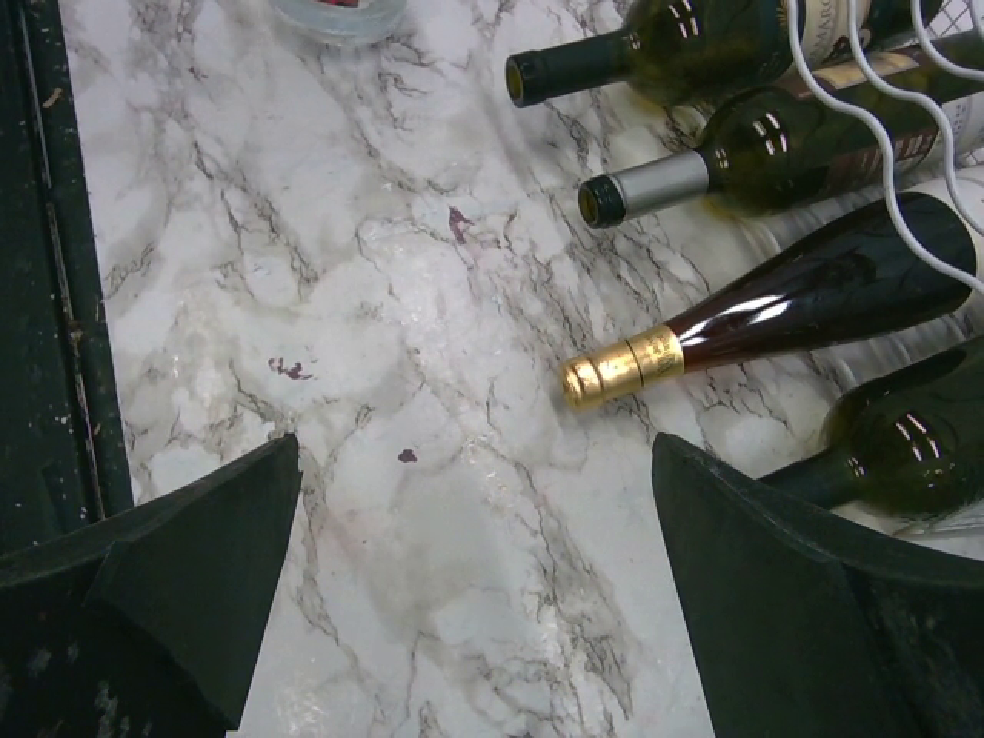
Working rightmost-first in the camera view, which should be grasped before the other, the gold cap located at <595, 377> or the olive-green wine bottle located at <903, 437>?
A) the olive-green wine bottle
B) the gold cap
A

Shove the olive-green wine bottle located at <903, 437> toward the gold cap located at <595, 377>: does it go right or left in this picture?
A) right
B) left
B

